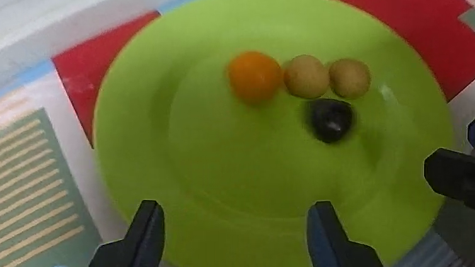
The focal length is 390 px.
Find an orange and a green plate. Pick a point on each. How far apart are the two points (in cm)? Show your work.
Orange: at (256, 75), depth ≈ 22.9 cm
Green plate: at (234, 172), depth ≈ 21.3 cm
Offset across the image ≈ 5.7 cm
Depth offset = 22.9 − 21.3 = 1.6 cm
Straight-line distance = √(offset across the image² + depth offset²) = √(5.7² + 1.6²) = 5.9 cm
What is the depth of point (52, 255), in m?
0.18
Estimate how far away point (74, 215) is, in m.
0.20
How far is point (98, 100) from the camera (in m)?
0.22
